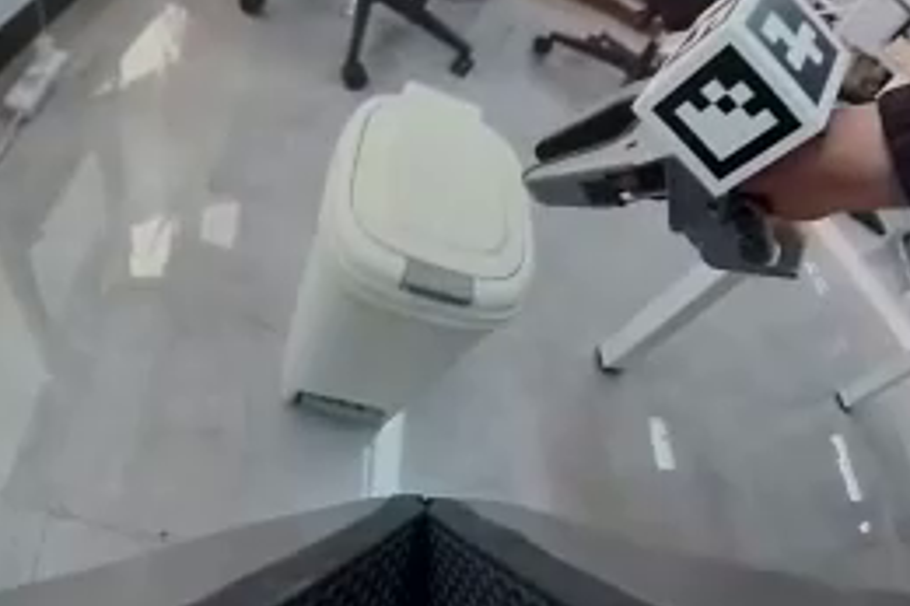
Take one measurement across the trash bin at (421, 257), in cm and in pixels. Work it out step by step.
Actual span ~ 20.0 cm
Edges: (316, 233), (527, 286)
Span in pixels = sqrt((527 - 316)**2 + (286 - 233)**2) = 218 px
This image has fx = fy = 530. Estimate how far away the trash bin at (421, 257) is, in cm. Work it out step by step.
Distance = focal length * actual span / span in pixels = 530 * 20.0 / 218 = 48.6 cm
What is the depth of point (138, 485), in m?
0.596
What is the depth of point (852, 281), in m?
1.746
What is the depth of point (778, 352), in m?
1.267
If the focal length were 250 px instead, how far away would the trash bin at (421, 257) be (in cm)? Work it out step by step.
Distance = focal length * actual span / span in pixels = 250 * 20.0 / 218 = 22.9 cm
